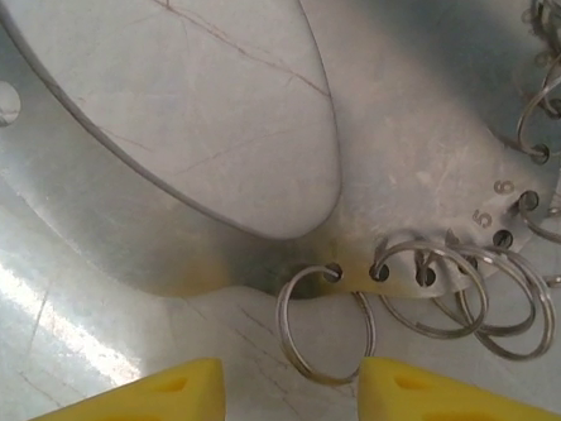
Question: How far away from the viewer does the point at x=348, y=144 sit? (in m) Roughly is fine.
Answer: 0.10m

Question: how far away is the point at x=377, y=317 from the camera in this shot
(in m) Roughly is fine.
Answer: 0.11m

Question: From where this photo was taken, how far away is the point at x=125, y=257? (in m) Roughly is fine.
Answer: 0.10m

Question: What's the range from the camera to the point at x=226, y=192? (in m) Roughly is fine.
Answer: 0.10m

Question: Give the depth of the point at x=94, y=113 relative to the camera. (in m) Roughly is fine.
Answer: 0.10m

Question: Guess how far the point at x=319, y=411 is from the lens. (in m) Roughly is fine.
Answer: 0.11m

